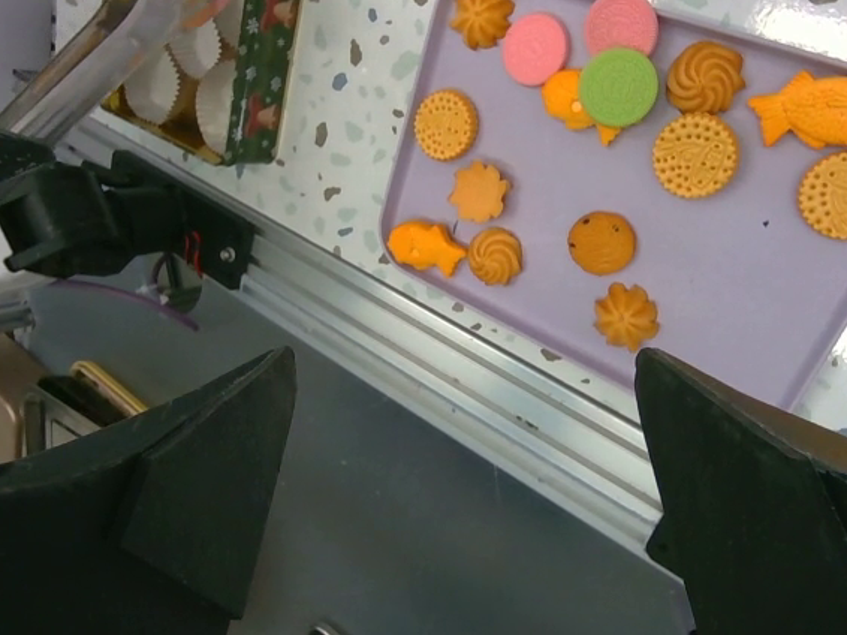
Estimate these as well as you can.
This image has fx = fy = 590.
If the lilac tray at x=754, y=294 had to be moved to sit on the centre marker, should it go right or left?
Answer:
left
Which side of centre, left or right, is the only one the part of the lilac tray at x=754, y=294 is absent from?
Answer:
left
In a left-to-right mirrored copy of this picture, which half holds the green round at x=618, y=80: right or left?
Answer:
left
